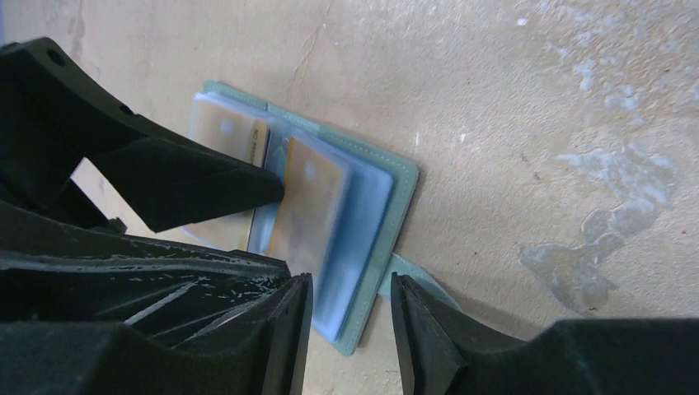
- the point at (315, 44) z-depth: 17.9 centimeters
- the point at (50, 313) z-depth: 11.6 centimeters
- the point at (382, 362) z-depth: 17.8 centimeters
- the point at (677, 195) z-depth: 10.5 centimeters
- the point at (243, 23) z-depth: 20.9 centimeters
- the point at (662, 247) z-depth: 10.8 centimeters
